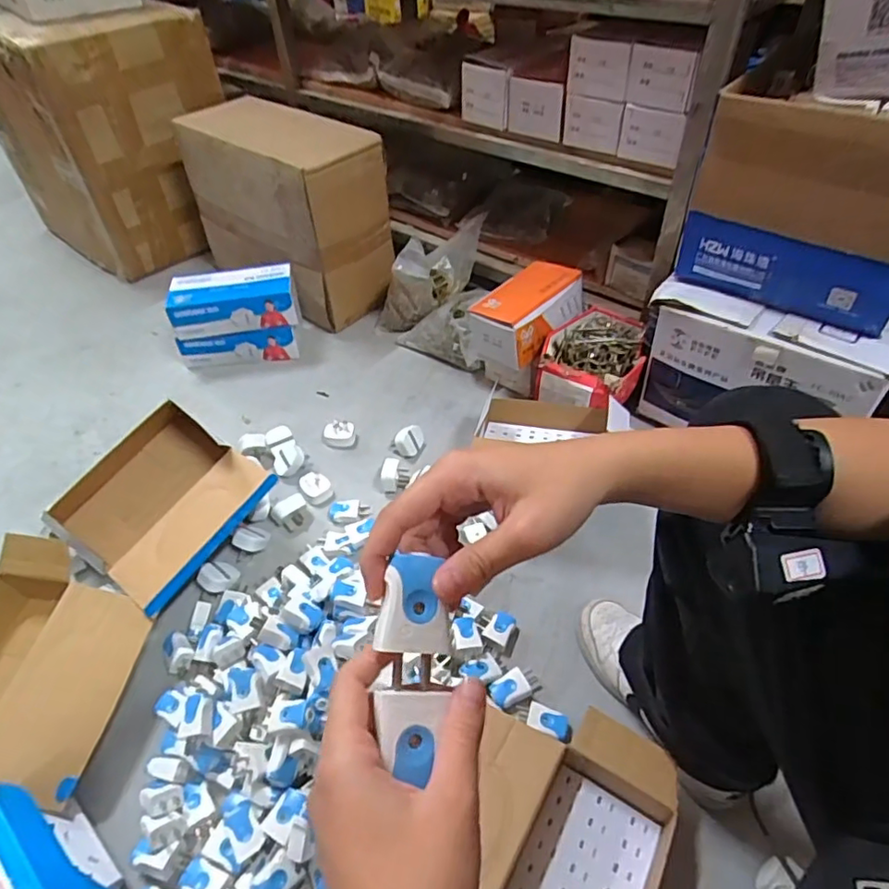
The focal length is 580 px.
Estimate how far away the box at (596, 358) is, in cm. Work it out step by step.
Opposite edges: (539, 360), (646, 360)
Real size ~ 17.4 cm
Size in pixels = 646 - 539 = 107 px
Distance from the camera = focal length * real size / size in pixels = 580 * 17.4 / 107 = 94.3 cm
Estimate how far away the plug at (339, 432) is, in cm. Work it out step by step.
Opposite edges: (322, 434), (356, 435)
Real size ~ 5.9 cm
Size in pixels = sqrt((356 - 322)**2 + (435 - 434)**2) = 34 px
Distance from the camera = focal length * real size / size in pixels = 580 * 5.9 / 34 = 100.6 cm
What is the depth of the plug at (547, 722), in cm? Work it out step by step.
Opposite edges: (517, 707), (572, 733)
Real size ~ 6.6 cm
Size in pixels = sqrt((572 - 517)**2 + (733 - 707)**2) = 61 px
Distance from the camera = focal length * real size / size in pixels = 580 * 6.6 / 61 = 62.8 cm
